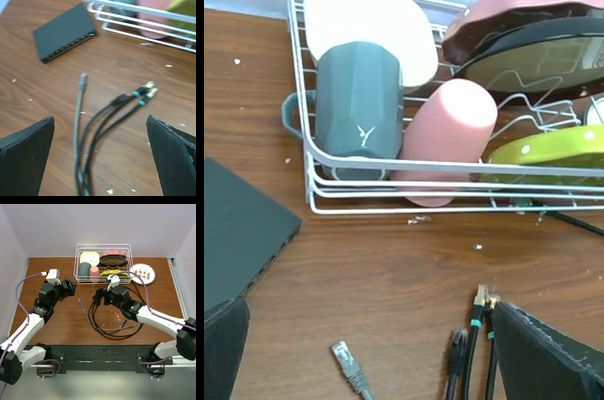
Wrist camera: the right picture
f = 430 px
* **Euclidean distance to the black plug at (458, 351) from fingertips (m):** 0.243
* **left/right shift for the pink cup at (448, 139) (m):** right: 0.055
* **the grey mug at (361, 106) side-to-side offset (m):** left: 0.016
